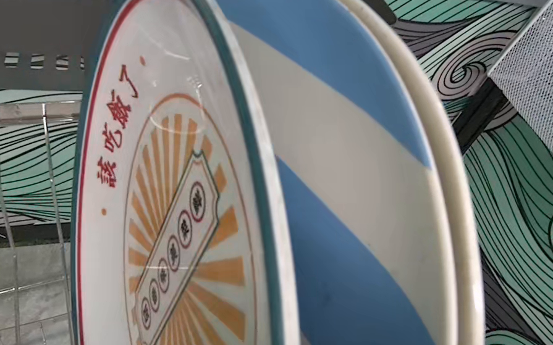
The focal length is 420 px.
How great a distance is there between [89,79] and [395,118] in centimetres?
14.3

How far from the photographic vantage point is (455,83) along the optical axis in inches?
23.38

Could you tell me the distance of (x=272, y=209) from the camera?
0.238 ft

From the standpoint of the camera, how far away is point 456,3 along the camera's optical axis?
48.7 centimetres

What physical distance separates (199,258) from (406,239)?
0.071 meters

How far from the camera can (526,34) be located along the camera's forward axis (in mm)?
464

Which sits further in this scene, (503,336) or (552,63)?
(503,336)

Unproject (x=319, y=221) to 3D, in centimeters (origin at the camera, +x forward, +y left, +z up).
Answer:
(11.9, -1.2, -1.3)

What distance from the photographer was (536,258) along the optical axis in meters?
0.579

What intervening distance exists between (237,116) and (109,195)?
13.7 centimetres

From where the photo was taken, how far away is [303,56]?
0.126 metres

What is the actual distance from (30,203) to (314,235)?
0.523 metres

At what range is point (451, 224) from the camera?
9.3cm

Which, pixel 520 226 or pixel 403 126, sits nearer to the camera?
pixel 403 126

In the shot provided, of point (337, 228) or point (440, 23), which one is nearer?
point (337, 228)

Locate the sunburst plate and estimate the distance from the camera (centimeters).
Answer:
[177, 237], 15.3 centimeters

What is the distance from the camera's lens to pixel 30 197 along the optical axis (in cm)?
51.7

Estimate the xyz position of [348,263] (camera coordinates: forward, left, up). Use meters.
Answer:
(0.112, -0.019, -0.022)
